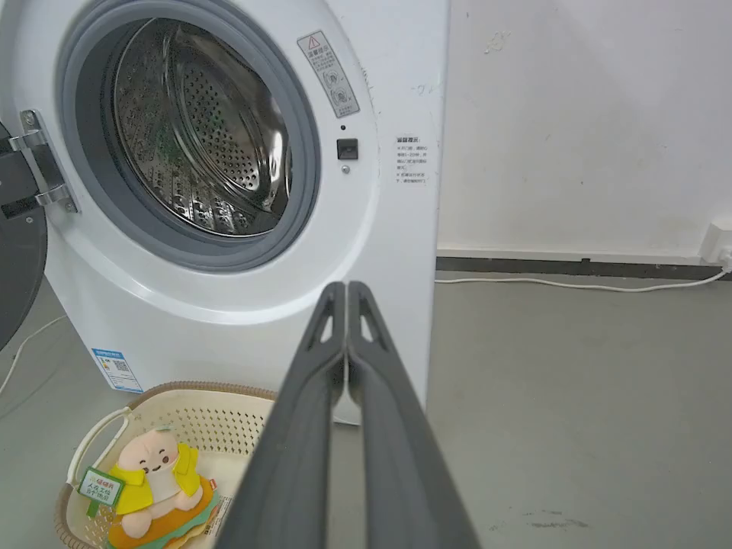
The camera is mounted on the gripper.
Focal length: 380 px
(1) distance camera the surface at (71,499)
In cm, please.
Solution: 41.3 cm.
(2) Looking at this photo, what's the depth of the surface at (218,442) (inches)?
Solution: 23.3 in.
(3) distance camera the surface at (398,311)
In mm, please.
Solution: 476 mm.
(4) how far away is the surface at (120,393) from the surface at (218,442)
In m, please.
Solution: 0.307 m.
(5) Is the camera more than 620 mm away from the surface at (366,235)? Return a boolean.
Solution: False
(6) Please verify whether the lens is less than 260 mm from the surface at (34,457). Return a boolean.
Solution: False
